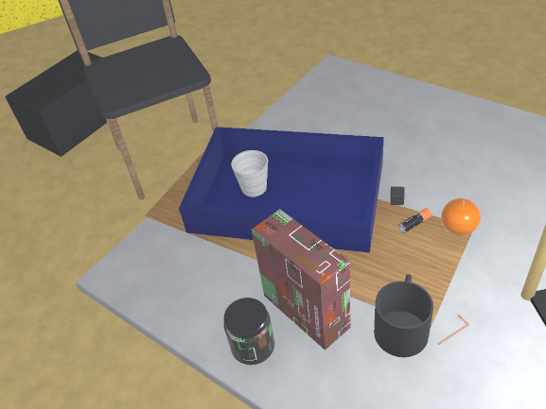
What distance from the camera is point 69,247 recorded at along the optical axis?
230.4 centimetres

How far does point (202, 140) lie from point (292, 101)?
4.146 ft

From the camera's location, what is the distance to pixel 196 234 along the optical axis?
1.200m

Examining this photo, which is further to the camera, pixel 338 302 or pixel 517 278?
pixel 517 278

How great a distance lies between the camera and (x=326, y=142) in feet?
4.161

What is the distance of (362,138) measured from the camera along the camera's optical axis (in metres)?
1.243

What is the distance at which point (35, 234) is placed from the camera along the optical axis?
2375mm

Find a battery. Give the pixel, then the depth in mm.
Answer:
[414, 220], 1140 mm

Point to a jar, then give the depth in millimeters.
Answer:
(249,331), 913 millimeters

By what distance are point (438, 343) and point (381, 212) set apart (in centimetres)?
31.5

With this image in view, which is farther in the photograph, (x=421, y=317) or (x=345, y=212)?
(x=345, y=212)

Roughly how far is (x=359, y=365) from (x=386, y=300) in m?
0.117

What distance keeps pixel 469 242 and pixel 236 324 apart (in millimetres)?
492

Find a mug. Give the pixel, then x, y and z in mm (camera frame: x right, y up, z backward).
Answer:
[402, 312], at (228, -189, -1017)

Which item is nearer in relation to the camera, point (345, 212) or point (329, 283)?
point (329, 283)

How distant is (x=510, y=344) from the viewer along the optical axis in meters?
0.959

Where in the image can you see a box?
(304, 278)

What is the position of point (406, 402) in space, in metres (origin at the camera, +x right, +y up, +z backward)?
(0.209, -0.312, -0.908)

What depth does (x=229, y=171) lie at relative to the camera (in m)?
1.321

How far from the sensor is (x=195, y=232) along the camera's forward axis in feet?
3.935

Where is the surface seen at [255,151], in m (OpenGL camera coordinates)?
(-0.039, 0.114, -1.244)
